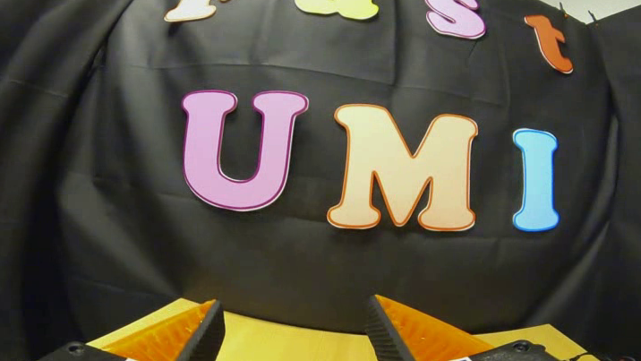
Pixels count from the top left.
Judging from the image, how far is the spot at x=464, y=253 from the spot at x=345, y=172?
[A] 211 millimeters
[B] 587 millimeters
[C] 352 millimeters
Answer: C
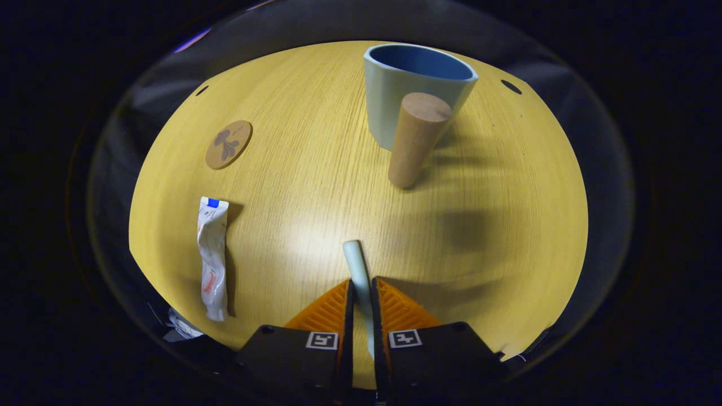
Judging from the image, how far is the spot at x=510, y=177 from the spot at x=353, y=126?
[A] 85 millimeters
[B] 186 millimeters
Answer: B
